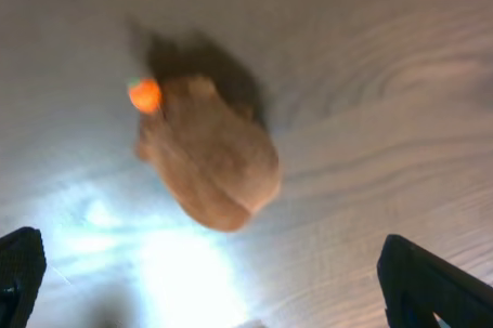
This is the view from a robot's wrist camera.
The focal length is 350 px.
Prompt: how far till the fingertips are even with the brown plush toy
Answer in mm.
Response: 124 mm

